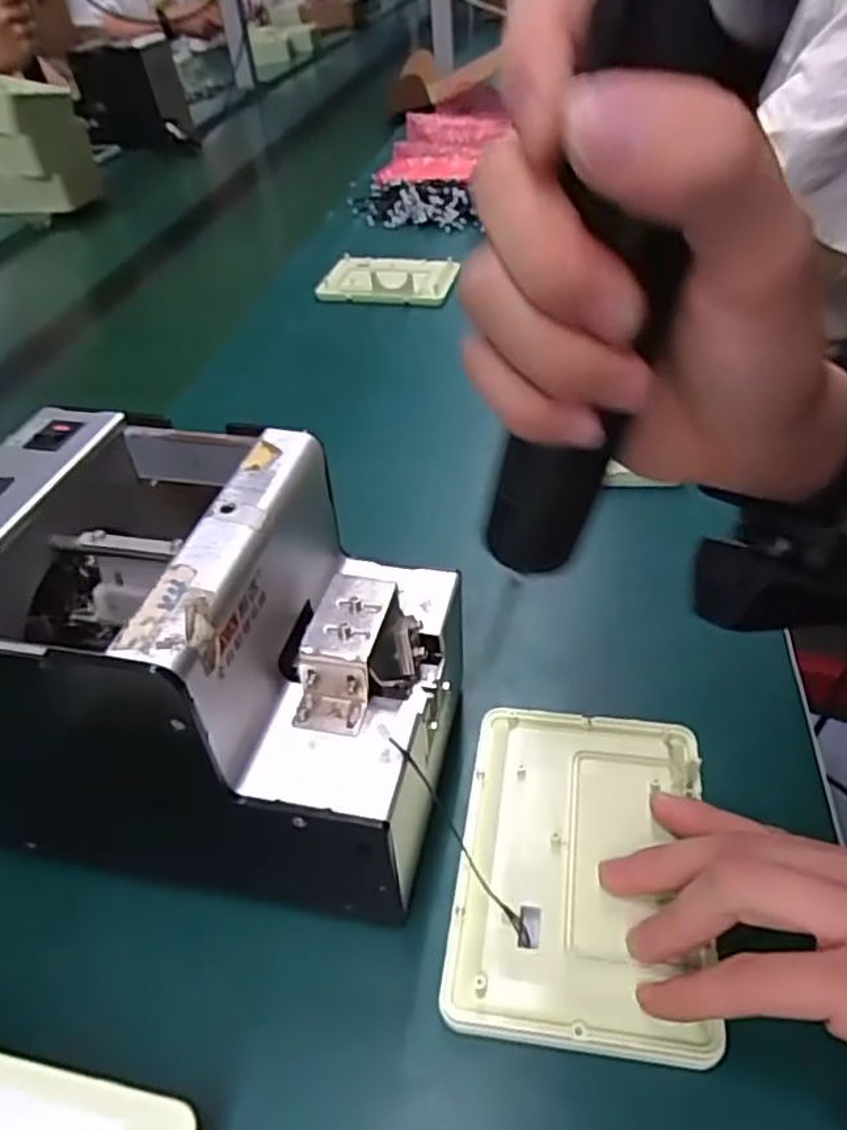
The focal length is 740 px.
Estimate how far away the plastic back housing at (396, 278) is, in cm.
77.4
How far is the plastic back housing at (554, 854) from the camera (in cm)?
30.2
